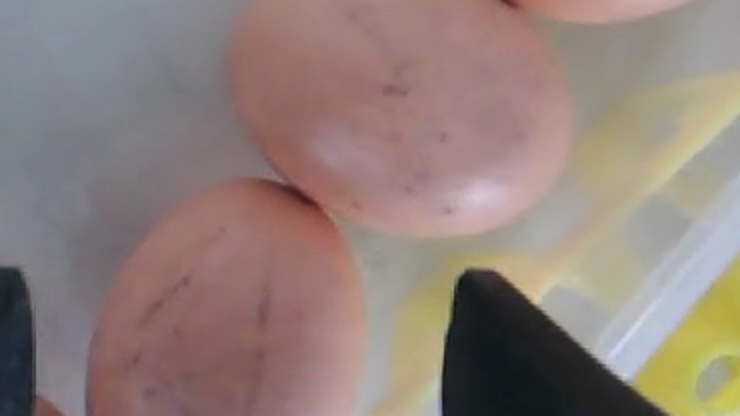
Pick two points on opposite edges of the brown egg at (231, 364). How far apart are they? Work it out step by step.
Real size: about 4.0 cm
Edge pixels: (97, 328), (355, 398)
Size in the image = sqrt((355 - 97)^2 + (398 - 328)^2) = 267 px
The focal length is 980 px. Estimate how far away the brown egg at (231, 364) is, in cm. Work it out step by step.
Depth = focal length * real size / size in the image = 980 * 4.0 / 267 = 14.7 cm
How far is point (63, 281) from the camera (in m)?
0.178
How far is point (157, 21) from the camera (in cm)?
17.3
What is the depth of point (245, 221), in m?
0.148
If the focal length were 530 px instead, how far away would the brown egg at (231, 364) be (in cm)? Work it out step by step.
Depth = focal length * real size / size in the image = 530 * 4.0 / 267 = 7.9 cm
